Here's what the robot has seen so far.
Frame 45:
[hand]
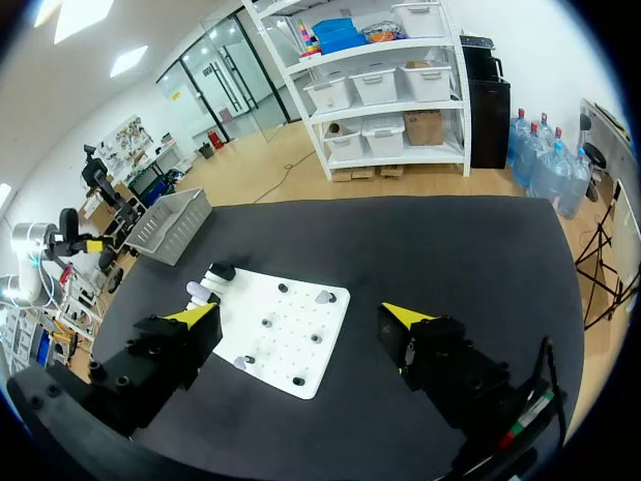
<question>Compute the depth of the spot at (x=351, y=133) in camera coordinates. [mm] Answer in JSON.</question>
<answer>{"value_mm": 1430}</answer>
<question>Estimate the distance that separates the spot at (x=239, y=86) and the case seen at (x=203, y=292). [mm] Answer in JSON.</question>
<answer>{"value_mm": 3272}</answer>
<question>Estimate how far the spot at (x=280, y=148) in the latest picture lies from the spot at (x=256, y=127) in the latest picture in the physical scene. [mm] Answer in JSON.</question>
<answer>{"value_mm": 1472}</answer>
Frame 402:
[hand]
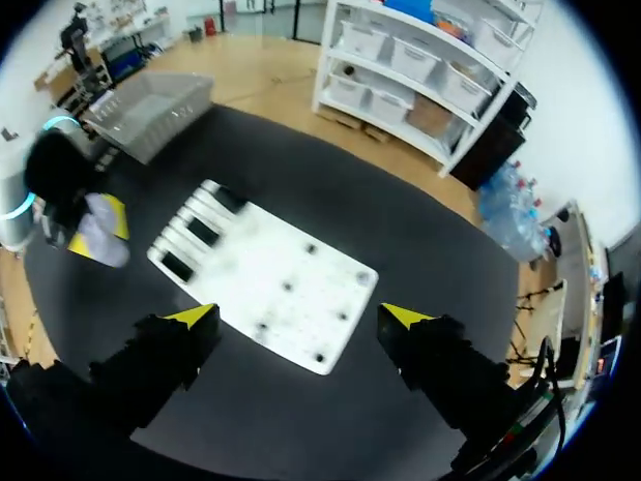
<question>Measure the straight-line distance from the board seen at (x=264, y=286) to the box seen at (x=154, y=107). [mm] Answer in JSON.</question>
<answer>{"value_mm": 567}</answer>
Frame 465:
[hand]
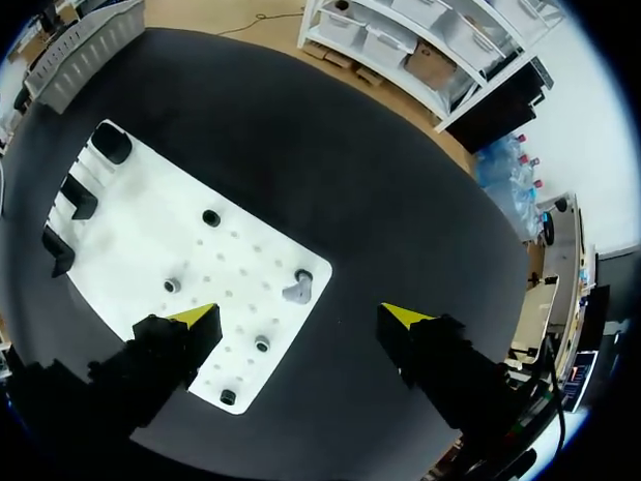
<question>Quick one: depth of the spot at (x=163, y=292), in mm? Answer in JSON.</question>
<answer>{"value_mm": 134}</answer>
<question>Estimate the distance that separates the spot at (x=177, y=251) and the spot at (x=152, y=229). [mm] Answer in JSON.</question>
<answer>{"value_mm": 30}</answer>
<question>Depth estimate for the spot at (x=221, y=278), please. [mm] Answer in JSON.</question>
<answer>{"value_mm": 147}</answer>
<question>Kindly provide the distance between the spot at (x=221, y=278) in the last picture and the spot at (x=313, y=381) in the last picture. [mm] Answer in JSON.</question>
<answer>{"value_mm": 115}</answer>
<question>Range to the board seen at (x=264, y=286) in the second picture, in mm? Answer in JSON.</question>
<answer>{"value_mm": 268}</answer>
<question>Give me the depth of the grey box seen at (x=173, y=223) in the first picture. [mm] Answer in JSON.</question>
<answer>{"value_mm": 470}</answer>
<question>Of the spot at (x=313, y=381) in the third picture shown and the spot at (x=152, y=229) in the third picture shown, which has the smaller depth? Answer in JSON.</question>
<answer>{"value": "spot at (x=152, y=229) in the third picture shown"}</answer>
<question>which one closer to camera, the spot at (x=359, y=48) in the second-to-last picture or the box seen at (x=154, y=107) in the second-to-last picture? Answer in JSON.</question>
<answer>{"value": "box seen at (x=154, y=107) in the second-to-last picture"}</answer>
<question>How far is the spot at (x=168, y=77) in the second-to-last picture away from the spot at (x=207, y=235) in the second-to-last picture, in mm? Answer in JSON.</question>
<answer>{"value_mm": 505}</answer>
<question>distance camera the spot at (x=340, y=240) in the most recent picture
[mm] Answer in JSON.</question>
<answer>{"value_mm": 178}</answer>
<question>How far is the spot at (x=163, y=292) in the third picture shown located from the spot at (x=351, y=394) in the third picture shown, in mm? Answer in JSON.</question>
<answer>{"value_mm": 185}</answer>
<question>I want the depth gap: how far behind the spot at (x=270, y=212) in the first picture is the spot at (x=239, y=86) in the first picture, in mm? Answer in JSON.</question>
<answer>{"value_mm": 1944}</answer>
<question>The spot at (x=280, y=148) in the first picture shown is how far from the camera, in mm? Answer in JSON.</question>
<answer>{"value_mm": 2708}</answer>
